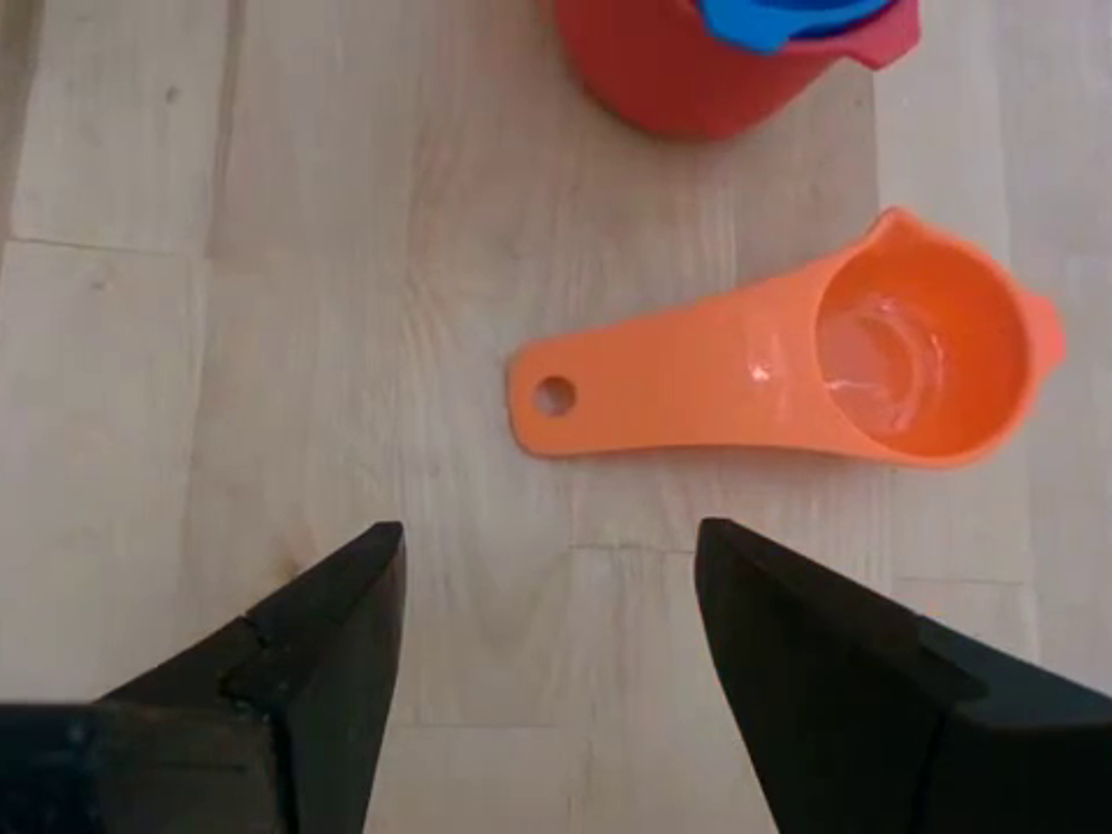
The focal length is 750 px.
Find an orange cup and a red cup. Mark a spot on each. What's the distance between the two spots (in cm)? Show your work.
Orange cup: pixel (876, 357), depth ≈ 20.5 cm
Red cup: pixel (682, 82), depth ≈ 18.3 cm
Offset in the image plane ≈ 8.9 cm
Depth offset = 20.5 - 18.3 = 2.2 cm
Distance = √(offset in the image plane² + depth offset²) = √(8.9² + 2.2²) = 9.2 cm
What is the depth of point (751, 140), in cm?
21.7
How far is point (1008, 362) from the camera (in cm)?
18.6
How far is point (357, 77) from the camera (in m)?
0.197
